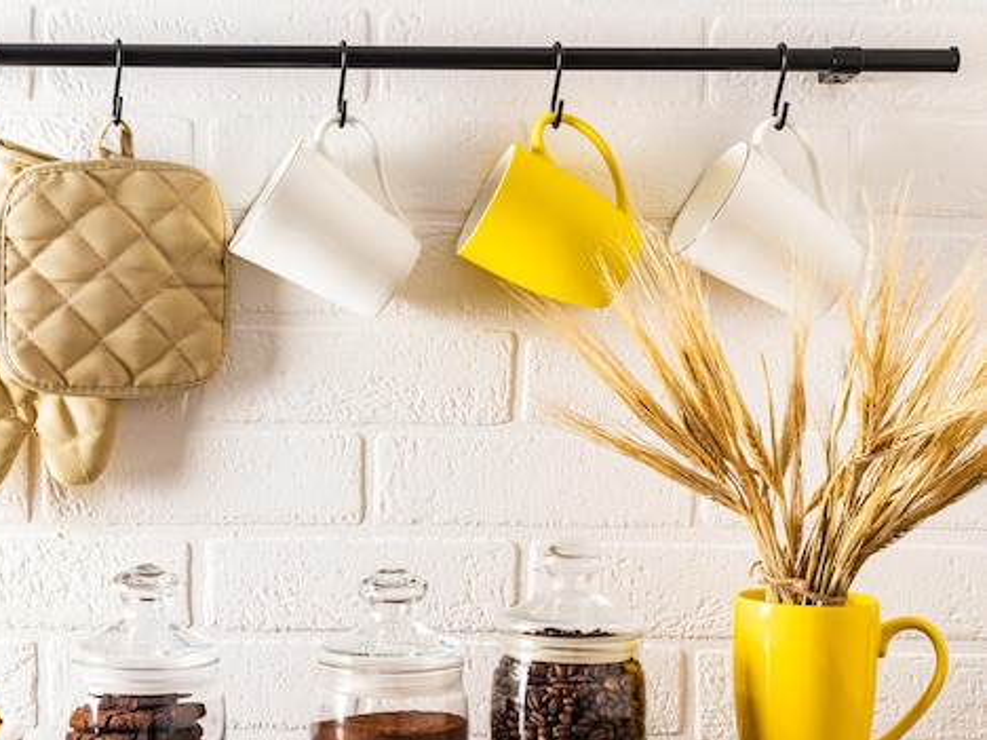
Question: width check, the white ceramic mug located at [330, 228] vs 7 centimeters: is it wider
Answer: yes

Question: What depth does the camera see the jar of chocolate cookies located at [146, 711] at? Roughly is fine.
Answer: around 144 centimeters

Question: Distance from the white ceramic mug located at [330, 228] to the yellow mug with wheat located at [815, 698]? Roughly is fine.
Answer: around 42 centimeters

